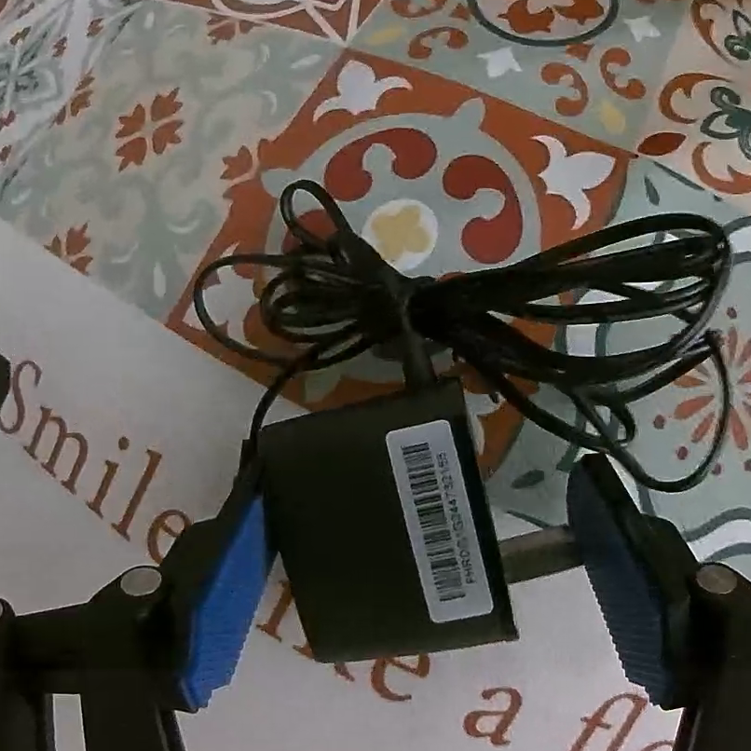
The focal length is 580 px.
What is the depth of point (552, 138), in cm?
15.2
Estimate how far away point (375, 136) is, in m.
0.155
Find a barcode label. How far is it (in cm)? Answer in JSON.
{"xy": [424, 454], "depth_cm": 10.1}
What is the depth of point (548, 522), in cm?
12.6
